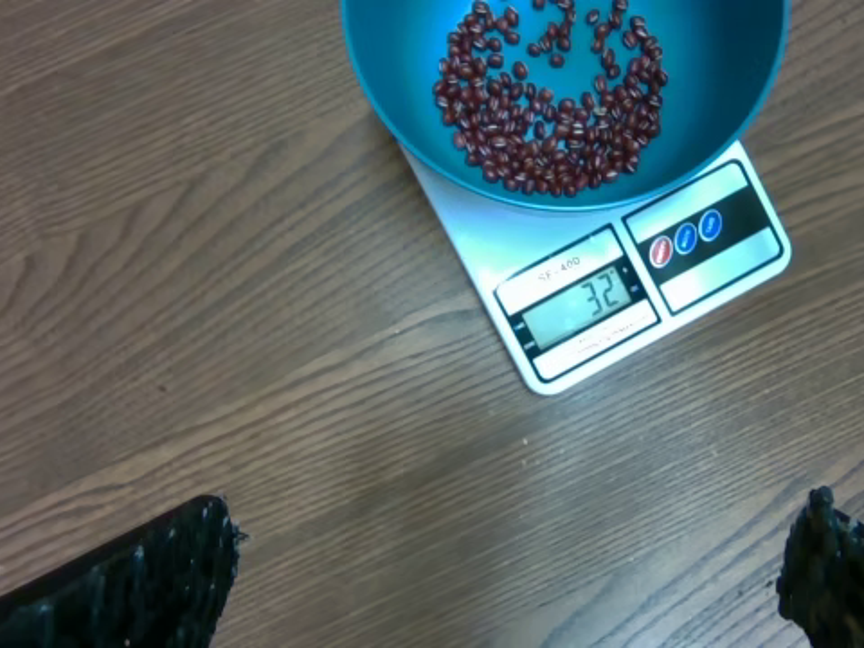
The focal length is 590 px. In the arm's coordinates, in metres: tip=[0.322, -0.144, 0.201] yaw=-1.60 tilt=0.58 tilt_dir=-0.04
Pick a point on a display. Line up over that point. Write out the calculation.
Display: pixel (596, 296)
Where the gripper would land: (514, 440)
Gap right in the picture ≈ 0.040 m
Gap up in the picture ≈ 0.073 m
Picture right, in the arm's axes = (cos(yaw), sin(yaw)) = (cos(-1.60), sin(-1.60)) = (-0.029, -1.000)
Picture up, in the arm's axes = (-sin(yaw), cos(yaw)) = (1.000, -0.029)
Move = gap right * picture right + gap up * picture up = 0.040 * (-0.029, -1.000) + 0.073 * (1.000, -0.029) = (0.072, -0.042) m
Goal = tip + move = (0.322, -0.144) + (0.072, -0.042) = (0.394, -0.186) m
Distance to move = sqrt(0.072^2 + (-0.042)^2) = 0.083 m
Lined up before moving (within 0.02 m)? 0.083 >= 0.02, so no
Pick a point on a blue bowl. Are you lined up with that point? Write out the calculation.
Blue bowl: pixel (720, 35)
Where the gripper would land: (514, 440)
Gap right in the picture ≈ 0.089 m
Gap up in the picture ≈ 0.183 m
Picture right, in the arm's axes = (cos(yaw), sin(yaw)) = (cos(-1.60), sin(-1.60)) = (-0.029, -1.000)
Picture up, in the arm's axes = (-sin(yaw), cos(yaw)) = (1.000, -0.029)
Move = gap right * picture right + gap up * picture up = 0.089 * (-0.029, -1.000) + 0.183 * (1.000, -0.029) = (0.180, -0.094) m
Goal = tip + move = (0.322, -0.144) + (0.180, -0.094) = (0.502, -0.238) m
Distance to move = sqrt(0.180^2 + (-0.094)^2) = 0.203 m
Lined up (within 0.02 m)? 0.203 >= 0.02, so no
